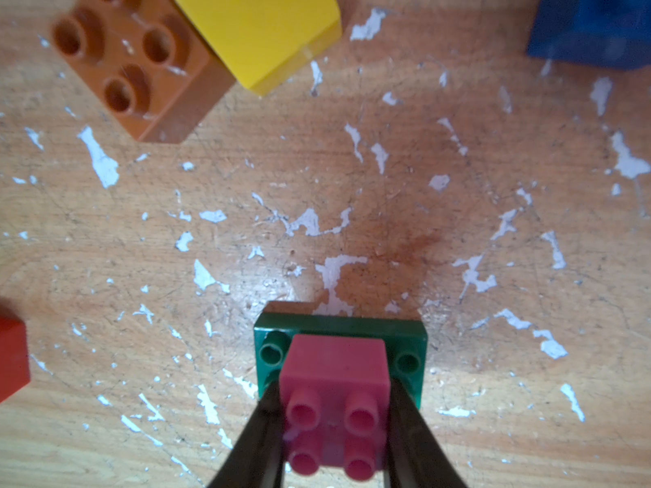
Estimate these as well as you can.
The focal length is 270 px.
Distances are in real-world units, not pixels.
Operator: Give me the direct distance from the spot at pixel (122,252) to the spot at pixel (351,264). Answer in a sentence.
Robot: A straight line from the spot at pixel (122,252) to the spot at pixel (351,264) would be 3.6 inches long.
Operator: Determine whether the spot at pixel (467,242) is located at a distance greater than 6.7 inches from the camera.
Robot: nope
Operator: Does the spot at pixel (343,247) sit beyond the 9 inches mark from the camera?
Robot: nope
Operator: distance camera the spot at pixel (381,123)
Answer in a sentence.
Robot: From the look of it, the spot at pixel (381,123) is 3.5 inches from the camera.
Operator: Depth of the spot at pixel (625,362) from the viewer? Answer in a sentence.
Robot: The distance from the camera to the spot at pixel (625,362) comes out to 4.0 inches.
